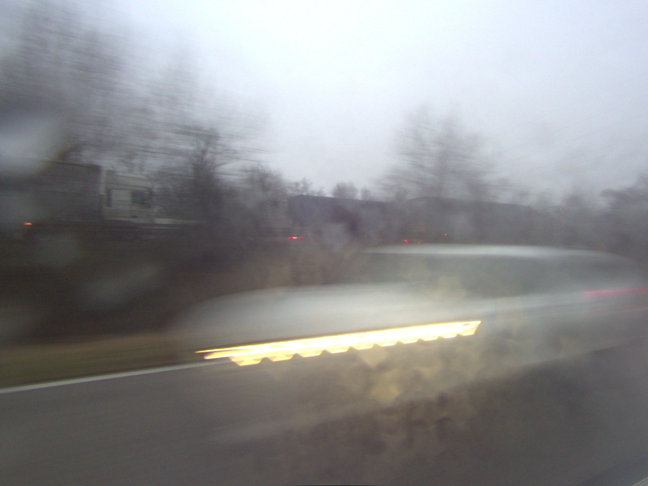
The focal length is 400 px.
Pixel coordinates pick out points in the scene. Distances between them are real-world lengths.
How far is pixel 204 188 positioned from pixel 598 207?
1796 cm

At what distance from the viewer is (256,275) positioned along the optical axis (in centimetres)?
974

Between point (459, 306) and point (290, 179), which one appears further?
point (290, 179)

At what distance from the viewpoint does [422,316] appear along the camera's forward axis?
4.09 meters

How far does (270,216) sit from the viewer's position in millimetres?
14080

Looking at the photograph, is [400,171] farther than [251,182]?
Yes

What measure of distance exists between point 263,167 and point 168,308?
6.27 m

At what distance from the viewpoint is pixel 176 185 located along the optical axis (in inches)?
383

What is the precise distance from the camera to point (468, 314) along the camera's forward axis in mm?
3757

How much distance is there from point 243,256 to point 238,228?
4.11 feet

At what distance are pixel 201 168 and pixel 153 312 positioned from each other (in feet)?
15.5

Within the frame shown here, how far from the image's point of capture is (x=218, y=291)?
9.42 metres

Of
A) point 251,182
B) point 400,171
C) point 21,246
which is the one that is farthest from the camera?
point 400,171

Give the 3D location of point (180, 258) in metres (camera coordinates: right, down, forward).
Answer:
(-3.72, 0.39, 10.54)

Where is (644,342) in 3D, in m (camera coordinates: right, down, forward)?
(3.91, 1.17, 4.70)

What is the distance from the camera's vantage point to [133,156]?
10021 mm

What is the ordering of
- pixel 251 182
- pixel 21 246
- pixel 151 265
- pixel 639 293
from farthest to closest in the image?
1. pixel 251 182
2. pixel 151 265
3. pixel 21 246
4. pixel 639 293

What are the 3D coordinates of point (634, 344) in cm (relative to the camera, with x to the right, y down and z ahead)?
(364, 114, 453)

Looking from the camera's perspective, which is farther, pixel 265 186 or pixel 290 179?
pixel 290 179

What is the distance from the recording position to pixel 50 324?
10589mm

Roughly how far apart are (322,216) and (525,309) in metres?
9.96

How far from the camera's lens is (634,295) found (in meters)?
4.73

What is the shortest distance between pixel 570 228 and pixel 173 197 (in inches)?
639
